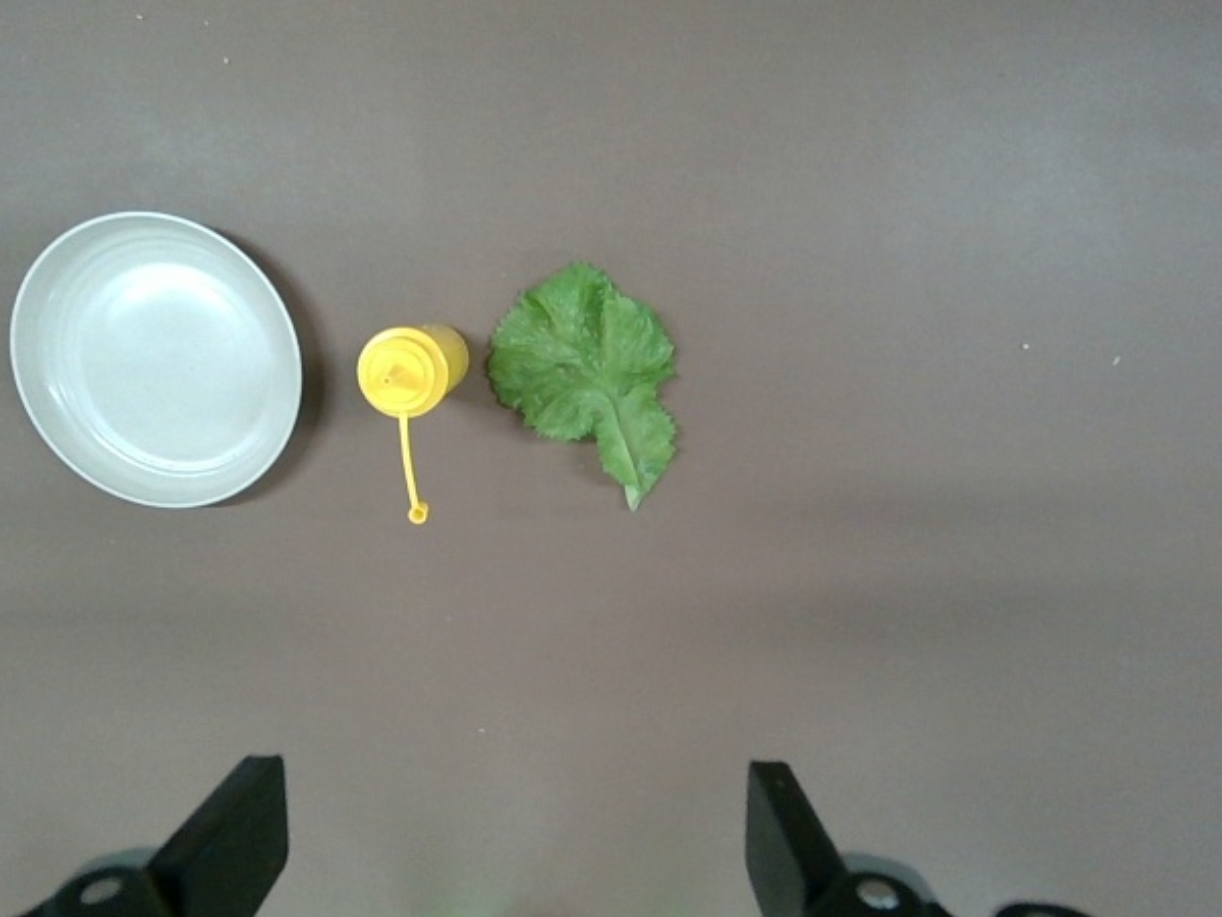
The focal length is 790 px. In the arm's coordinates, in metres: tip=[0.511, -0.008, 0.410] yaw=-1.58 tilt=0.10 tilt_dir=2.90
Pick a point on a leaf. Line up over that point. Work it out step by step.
Leaf: at (581, 355)
Going straight down, the gripper lands at: (566, 455)
Offset right in the image: about 0.011 m
Offset up in the image: about 0.071 m
Image right, in the arm's axes = (cos(yaw), sin(yaw)) = (cos(-1.58), sin(-1.58)) = (-0.009, -1.000)
Image up, in the arm's axes = (-sin(yaw), cos(yaw)) = (1.000, -0.009)
Move = offset right * image right + offset up * image up = 0.011 * (-0.009, -1.000) + 0.071 * (1.000, -0.009) = (0.071, -0.012) m
Target = tip + move = (0.511, -0.008) + (0.071, -0.012) = (0.582, -0.020) m
Length of the move = sqrt(0.071^2 + (-0.012)^2) = 0.072 m
Already lined up (within 0.02 m)? 0.072 >= 0.02, so no
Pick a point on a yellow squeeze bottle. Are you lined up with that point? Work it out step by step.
Yellow squeeze bottle: at (410, 365)
Going straight down, the gripper lands at: (566, 455)
Offset right in the image: about -0.076 m
Offset up in the image: about 0.072 m
Image right, in the arm's axes = (cos(yaw), sin(yaw)) = (cos(-1.58), sin(-1.58)) = (-0.009, -1.000)
Image up, in the arm's axes = (-sin(yaw), cos(yaw)) = (1.000, -0.009)
Move = offset right * image right + offset up * image up = -0.076 * (-0.009, -1.000) + 0.072 * (1.000, -0.009) = (0.073, 0.075) m
Target = tip + move = (0.511, -0.008) + (0.073, 0.075) = (0.584, 0.067) m
Length of the move = sqrt(0.073^2 + 0.075^2) = 0.105 m
Lined up (within 0.02 m)? 0.105 >= 0.02, so no
